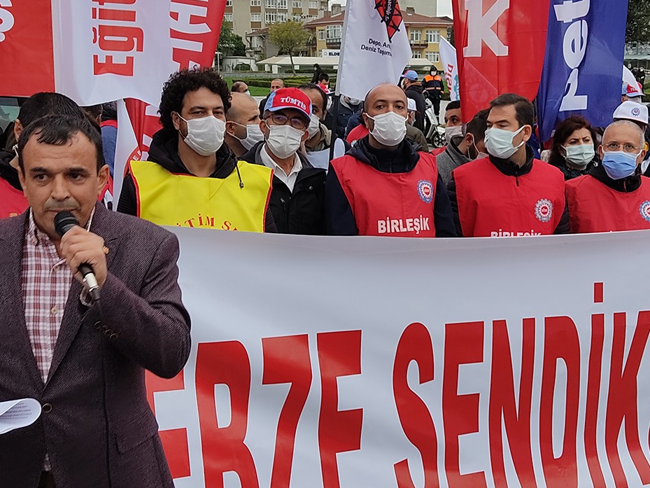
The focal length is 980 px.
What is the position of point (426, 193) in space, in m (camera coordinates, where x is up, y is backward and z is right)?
(0.24, -4.76, 0.50)

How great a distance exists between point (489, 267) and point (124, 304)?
2299mm

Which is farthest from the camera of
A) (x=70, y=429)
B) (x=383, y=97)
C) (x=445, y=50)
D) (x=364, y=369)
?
(x=445, y=50)

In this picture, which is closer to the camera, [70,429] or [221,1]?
[70,429]

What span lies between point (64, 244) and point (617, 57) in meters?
3.90

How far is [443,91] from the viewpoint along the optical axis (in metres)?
18.9

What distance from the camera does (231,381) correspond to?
364 centimetres

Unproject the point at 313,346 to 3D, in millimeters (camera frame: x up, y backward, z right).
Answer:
(-405, -3828, -45)

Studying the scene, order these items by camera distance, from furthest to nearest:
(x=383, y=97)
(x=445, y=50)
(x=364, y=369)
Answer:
(x=445, y=50), (x=383, y=97), (x=364, y=369)

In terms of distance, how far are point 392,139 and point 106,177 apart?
7.63 feet

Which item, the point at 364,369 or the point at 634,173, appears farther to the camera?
the point at 634,173

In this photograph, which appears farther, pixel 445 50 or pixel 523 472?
pixel 445 50

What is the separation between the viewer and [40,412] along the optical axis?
2.31 meters

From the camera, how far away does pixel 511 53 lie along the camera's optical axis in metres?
5.08

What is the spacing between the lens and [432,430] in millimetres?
4070

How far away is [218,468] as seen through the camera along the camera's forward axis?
3.56m

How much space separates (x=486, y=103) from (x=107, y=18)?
1.96 meters

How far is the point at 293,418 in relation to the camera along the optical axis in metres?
3.76

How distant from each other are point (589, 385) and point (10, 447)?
282 centimetres

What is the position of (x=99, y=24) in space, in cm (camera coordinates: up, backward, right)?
(92, -424, -94)

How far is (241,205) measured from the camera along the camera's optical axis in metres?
4.22

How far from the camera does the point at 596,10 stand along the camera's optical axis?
17.0 ft

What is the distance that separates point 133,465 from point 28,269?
22.5 inches
